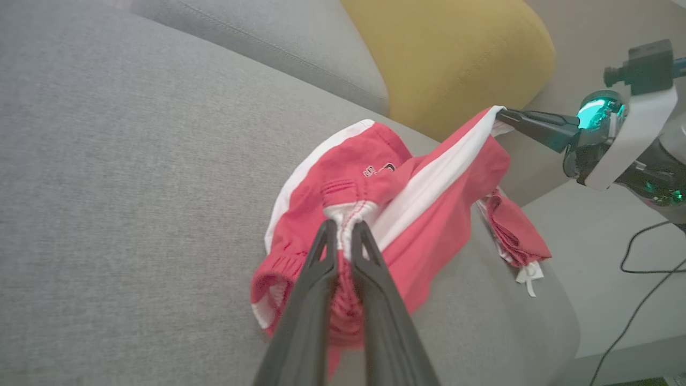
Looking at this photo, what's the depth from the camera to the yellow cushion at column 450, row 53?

24.4 inches

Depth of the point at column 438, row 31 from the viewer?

25.8 inches

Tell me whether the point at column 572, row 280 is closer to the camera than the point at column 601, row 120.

Nope

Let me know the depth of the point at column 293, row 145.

10.7 inches

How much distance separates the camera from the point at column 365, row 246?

3.5 inches

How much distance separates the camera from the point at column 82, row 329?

4.6 inches

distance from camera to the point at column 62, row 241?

5.1 inches

